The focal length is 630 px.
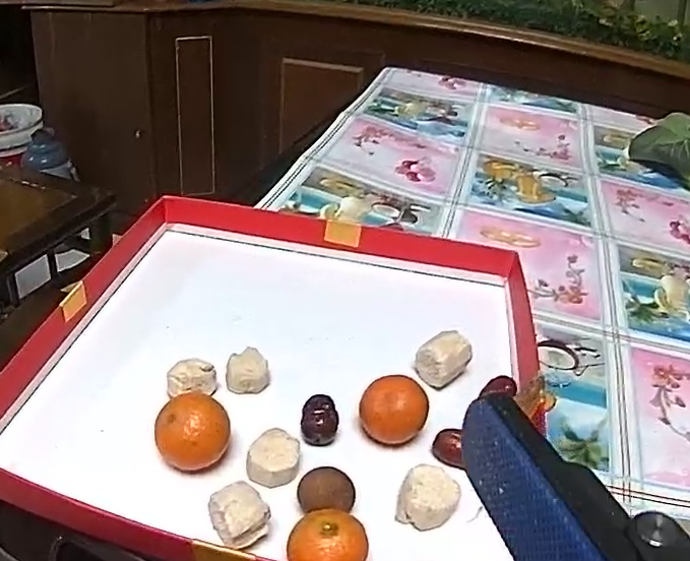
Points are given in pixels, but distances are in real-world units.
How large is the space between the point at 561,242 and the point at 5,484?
0.459m

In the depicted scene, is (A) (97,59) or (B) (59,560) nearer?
(B) (59,560)

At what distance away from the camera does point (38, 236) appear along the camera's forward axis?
92.5 cm

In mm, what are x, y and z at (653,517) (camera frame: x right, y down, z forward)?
(46, 34, 78)

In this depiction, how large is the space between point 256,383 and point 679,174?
0.605 m

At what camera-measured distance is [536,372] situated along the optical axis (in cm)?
32.5

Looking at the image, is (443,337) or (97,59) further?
(97,59)

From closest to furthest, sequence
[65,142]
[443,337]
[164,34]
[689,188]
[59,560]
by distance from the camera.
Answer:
[59,560] → [443,337] → [689,188] → [164,34] → [65,142]

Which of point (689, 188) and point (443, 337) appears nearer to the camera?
point (443, 337)

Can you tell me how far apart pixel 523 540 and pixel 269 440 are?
0.651 feet

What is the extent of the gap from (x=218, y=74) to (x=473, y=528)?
5.165ft

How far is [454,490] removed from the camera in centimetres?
27.1

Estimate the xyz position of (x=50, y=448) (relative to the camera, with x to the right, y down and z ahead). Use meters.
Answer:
(-0.138, 0.085, 0.272)

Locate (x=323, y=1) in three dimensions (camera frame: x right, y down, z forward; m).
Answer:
(-0.033, -0.714, 1.511)

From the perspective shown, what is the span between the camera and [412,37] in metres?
1.467

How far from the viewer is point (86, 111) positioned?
1.654 metres

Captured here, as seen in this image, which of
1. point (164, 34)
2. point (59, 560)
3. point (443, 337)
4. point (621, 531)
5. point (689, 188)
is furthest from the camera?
point (164, 34)

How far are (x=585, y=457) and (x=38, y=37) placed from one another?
1.796m

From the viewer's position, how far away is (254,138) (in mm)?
1744

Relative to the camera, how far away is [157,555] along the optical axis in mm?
233

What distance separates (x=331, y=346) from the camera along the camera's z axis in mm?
365

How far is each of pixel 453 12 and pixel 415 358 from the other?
1.349 meters

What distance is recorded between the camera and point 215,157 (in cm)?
176.6
